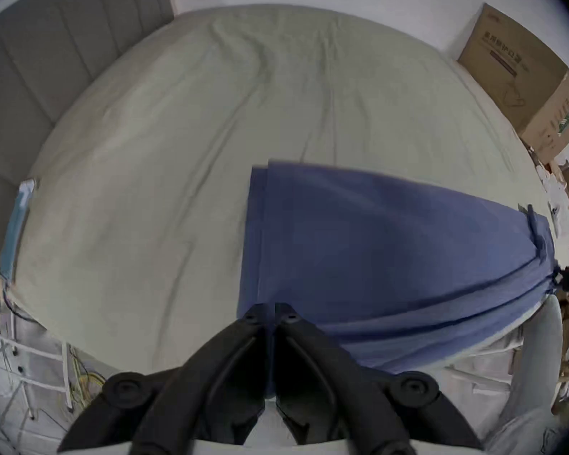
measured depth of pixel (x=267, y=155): 188 millimeters
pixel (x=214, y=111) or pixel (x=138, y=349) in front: Pixel (x=138, y=349)
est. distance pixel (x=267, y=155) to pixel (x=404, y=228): 152 millimeters
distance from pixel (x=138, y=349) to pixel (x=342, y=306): 167 millimeters
